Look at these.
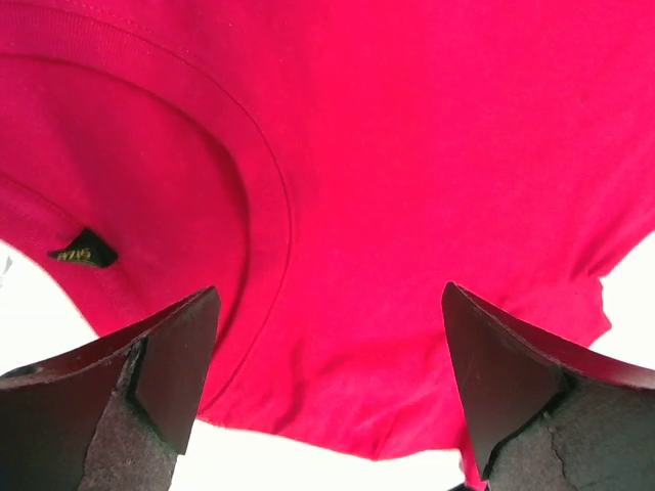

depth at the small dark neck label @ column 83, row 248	15.9 centimetres
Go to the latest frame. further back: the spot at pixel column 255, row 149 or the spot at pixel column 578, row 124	the spot at pixel column 578, row 124
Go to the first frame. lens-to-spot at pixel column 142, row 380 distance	9.0 centimetres
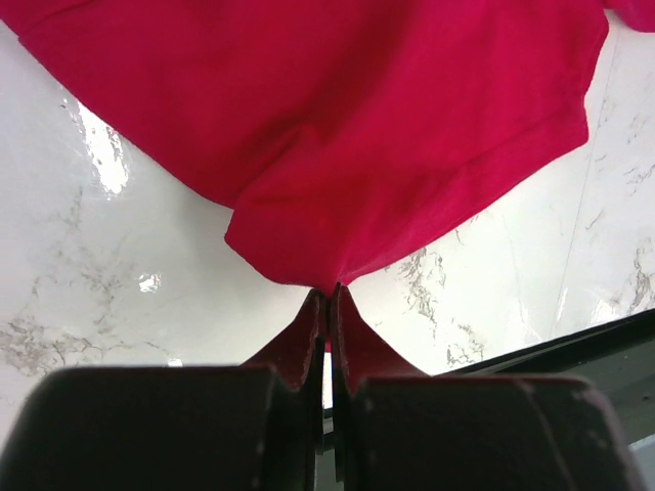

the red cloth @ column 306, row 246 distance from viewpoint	15.2 centimetres
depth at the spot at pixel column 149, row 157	13.5 centimetres
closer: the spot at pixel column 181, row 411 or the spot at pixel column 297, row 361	the spot at pixel column 181, row 411
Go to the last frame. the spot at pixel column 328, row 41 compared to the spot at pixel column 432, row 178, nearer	the spot at pixel column 328, row 41
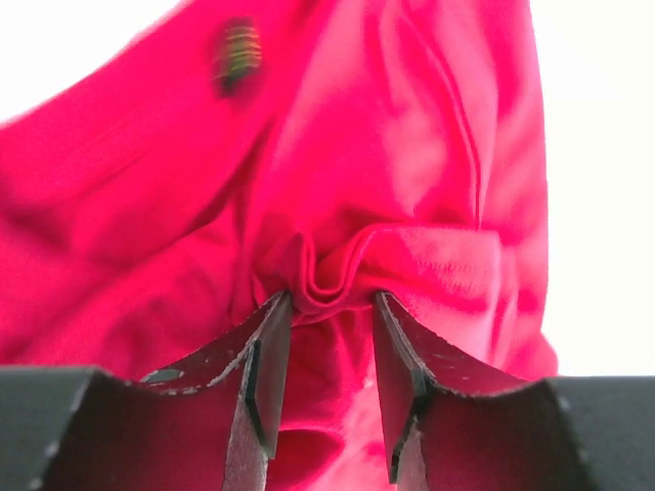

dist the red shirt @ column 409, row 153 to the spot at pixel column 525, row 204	8.0 centimetres
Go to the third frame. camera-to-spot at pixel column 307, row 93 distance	13.6 centimetres
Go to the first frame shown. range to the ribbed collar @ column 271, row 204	18.2 centimetres
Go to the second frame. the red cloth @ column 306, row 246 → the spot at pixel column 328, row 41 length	7.3 centimetres
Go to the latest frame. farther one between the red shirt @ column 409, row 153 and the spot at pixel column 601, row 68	the spot at pixel column 601, row 68
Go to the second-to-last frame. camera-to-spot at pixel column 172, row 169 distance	13.8 centimetres
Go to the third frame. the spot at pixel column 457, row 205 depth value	16.8 centimetres
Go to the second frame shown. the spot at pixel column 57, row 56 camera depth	11.3 centimetres
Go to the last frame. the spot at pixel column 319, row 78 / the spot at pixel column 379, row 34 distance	3.0 centimetres
